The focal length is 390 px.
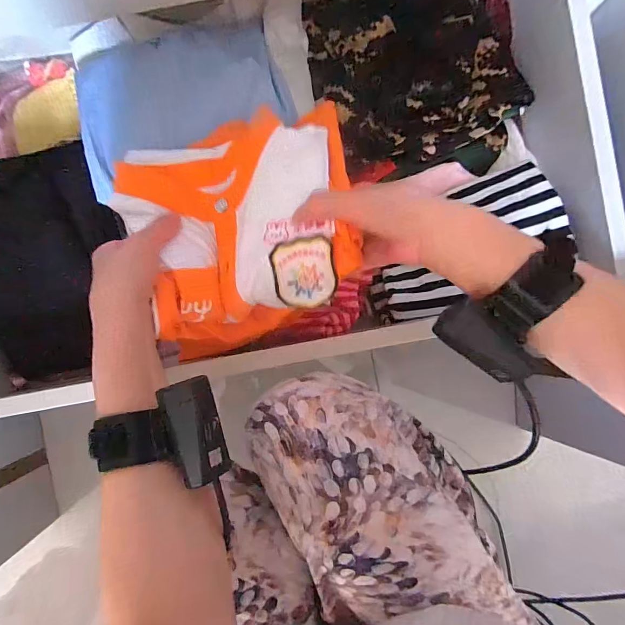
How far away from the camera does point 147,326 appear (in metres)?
0.288

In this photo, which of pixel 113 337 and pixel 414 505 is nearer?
pixel 113 337

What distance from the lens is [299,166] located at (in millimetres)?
337

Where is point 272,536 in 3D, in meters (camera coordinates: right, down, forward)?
(-0.037, 0.196, 0.326)

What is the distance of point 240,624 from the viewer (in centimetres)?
29.3

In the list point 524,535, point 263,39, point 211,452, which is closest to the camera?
point 211,452

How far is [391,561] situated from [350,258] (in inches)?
9.37

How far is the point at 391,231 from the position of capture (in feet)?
1.037

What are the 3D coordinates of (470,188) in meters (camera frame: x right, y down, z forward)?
(0.175, -0.138, 0.474)

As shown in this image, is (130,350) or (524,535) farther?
(524,535)

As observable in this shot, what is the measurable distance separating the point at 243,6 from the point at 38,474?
2.176 feet

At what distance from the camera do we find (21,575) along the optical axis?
3.376 ft

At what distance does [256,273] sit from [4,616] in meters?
1.372

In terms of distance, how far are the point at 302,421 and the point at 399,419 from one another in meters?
0.099

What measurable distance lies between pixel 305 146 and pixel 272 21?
0.205m

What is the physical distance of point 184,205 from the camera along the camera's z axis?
359 mm

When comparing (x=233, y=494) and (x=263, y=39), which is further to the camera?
(x=263, y=39)

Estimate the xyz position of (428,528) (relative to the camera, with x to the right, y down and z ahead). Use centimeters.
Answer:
(9.0, 17.4, 31.2)

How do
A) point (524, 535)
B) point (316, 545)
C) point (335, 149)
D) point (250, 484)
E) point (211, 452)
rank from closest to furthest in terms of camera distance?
point (211, 452)
point (316, 545)
point (250, 484)
point (335, 149)
point (524, 535)

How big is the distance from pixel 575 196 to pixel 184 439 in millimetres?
462

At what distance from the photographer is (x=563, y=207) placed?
445 millimetres

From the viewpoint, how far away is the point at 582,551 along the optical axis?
0.580m

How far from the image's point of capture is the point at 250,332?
370 millimetres
